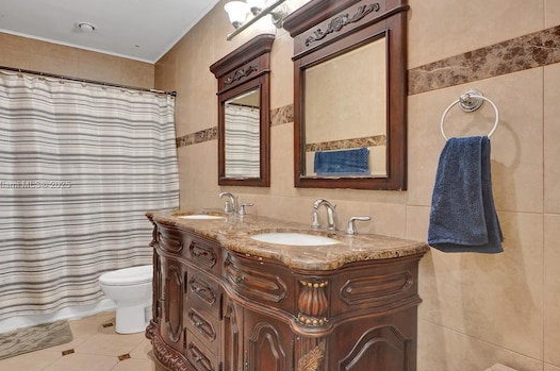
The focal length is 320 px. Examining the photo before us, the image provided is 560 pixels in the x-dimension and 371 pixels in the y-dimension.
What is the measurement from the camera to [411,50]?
3.96ft

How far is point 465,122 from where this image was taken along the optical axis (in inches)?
41.5

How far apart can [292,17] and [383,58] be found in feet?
1.89

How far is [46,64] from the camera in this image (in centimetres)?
297

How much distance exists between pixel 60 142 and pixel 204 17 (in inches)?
61.2

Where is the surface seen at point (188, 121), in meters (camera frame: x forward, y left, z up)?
(2.87, 0.82, 0.57)

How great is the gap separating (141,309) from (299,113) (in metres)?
1.96

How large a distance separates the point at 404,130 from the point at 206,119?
1758 mm

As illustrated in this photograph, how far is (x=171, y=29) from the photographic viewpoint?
2829mm

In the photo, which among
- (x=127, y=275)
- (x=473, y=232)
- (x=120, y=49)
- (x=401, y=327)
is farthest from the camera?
(x=120, y=49)

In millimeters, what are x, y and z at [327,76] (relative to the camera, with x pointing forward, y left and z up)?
(1527, -223, 520)

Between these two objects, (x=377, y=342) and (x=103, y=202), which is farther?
(x=103, y=202)

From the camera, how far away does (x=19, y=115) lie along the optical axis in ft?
7.89

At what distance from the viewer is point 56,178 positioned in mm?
2563

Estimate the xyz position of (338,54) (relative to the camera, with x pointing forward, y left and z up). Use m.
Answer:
(1.45, -0.26, 0.59)

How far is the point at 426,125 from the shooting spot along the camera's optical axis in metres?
1.16

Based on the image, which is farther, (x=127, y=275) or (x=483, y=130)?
(x=127, y=275)

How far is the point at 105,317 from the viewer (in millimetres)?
2715

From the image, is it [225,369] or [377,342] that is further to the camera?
[225,369]

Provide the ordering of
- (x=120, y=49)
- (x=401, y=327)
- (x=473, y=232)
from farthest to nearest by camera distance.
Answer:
(x=120, y=49) → (x=401, y=327) → (x=473, y=232)

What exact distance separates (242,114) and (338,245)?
4.22ft

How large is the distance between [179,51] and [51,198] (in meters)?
1.67

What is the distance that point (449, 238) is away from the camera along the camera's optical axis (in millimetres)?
943
